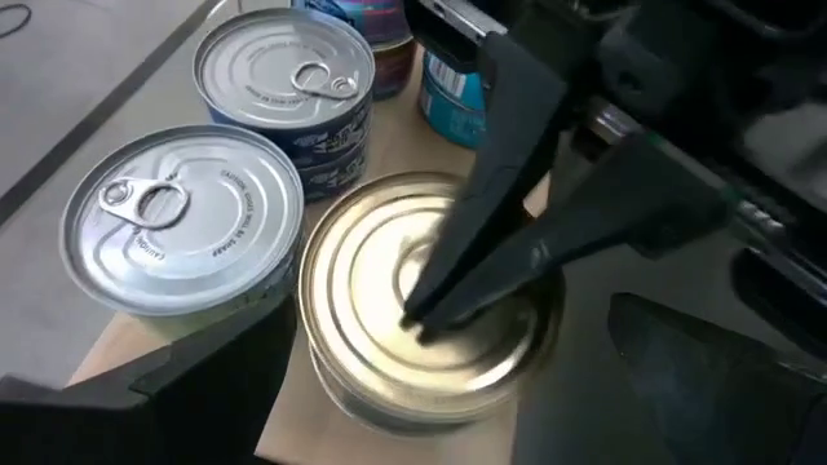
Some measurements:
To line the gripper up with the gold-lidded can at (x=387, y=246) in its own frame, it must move 2 mm up.
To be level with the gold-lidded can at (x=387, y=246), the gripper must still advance 40 mm.
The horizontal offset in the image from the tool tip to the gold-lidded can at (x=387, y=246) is 21 mm to the left.
